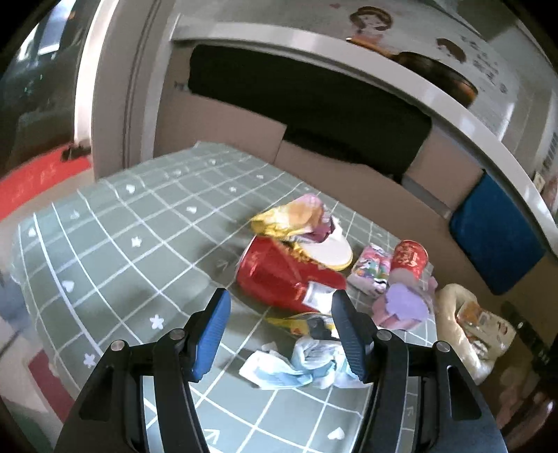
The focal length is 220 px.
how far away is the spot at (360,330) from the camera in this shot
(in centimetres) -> approximately 7.6 centimetres
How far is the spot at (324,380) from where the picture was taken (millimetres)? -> approximately 143 millimetres
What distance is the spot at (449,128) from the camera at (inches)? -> approximately 11.7 inches
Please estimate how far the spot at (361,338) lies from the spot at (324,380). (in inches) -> approximately 4.1 inches
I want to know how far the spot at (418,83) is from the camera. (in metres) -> approximately 0.266 metres
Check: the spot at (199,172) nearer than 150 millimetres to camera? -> no
